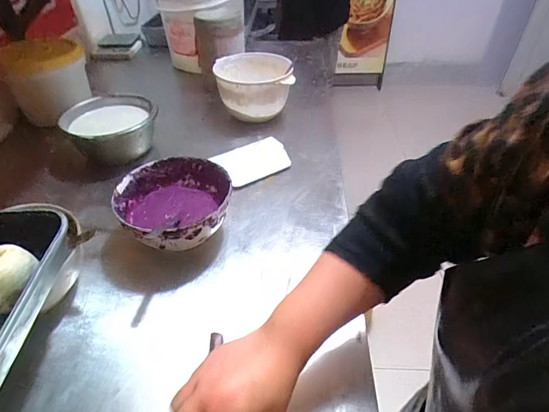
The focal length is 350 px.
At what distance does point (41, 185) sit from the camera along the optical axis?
0.714 metres

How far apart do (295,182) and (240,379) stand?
44.1cm

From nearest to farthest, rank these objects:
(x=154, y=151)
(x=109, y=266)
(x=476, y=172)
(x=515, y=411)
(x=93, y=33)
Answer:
(x=515, y=411) → (x=476, y=172) → (x=109, y=266) → (x=154, y=151) → (x=93, y=33)

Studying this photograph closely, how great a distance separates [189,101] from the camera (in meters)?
1.120

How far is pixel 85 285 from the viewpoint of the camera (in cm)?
52.2

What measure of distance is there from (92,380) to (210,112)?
84.3 centimetres

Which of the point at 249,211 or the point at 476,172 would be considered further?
the point at 249,211

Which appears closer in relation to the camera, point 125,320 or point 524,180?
point 524,180

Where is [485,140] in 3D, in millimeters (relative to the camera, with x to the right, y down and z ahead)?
(151, -47, 253)

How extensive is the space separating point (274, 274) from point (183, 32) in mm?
862

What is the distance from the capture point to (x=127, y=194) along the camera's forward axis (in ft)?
1.905

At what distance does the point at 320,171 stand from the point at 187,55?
706 mm

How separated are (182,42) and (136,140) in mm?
535

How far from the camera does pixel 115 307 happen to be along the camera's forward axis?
0.495m

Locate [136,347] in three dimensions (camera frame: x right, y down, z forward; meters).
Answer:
(-0.175, 0.179, 0.448)

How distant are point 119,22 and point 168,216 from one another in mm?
1307

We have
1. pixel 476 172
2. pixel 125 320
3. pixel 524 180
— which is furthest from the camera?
pixel 125 320

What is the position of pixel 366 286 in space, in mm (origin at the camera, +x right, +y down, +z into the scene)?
(86, 75, 328)

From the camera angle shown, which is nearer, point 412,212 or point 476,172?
point 476,172

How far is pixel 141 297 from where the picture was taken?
51.3 centimetres

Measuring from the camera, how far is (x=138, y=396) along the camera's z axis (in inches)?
16.03

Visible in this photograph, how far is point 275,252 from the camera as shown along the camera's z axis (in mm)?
572

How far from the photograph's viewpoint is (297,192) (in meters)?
0.670
